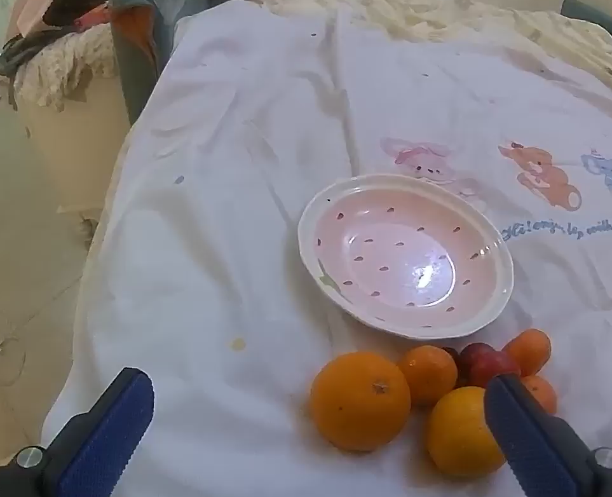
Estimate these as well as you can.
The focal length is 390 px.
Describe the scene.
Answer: A pink dish with a pale rim and small red marks sits on white fabric printed with cartoon animals. A cluster of orange and red fruit lies in front of it, between the two dark jaws of a gripper. Some cloth items are piled in the top left corner.
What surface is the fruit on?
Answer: A white cloth with cartoon prints
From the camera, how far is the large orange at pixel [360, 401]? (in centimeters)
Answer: Approximately 21.2 cm.
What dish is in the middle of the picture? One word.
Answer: Plate
